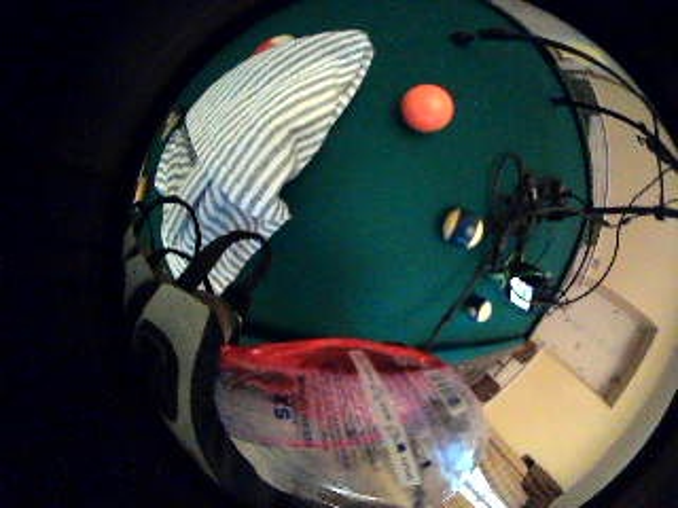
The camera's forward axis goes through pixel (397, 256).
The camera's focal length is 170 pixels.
The Euclidean distance from pixel [348, 170] to pixel [505, 123] measures 11.8 in.
Measured from the camera, pixel [399, 297] is 10.5 in away.
The Euclidean distance from pixel [477, 310] to pixel [390, 278] measures 7.5 in.
Comparing pixel [329, 168] with pixel [505, 123], the object at greater depth is pixel [505, 123].
The estimated depth of pixel [477, 310] from the camera is 12.0 in.
Pixel [348, 170] has a depth from the camera of 6.8 in.
The photo places pixel [390, 278] at a depth of 9.8 in.
The vector from pixel [329, 168] to pixel [316, 236] has a length of 3.1 in.
